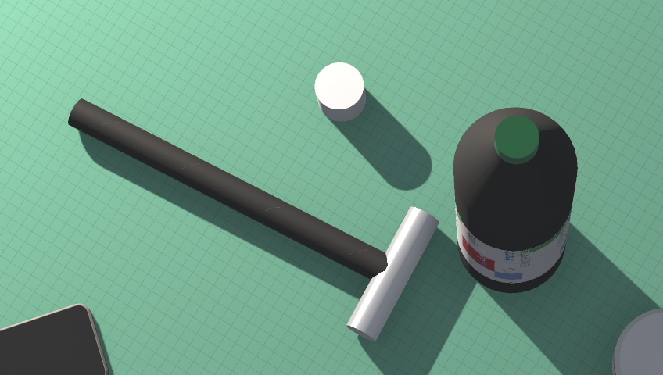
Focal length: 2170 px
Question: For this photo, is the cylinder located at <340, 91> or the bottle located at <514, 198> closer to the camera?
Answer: the bottle

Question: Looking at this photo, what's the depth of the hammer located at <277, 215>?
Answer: 1.75 meters

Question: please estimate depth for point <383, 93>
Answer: 1.80 meters

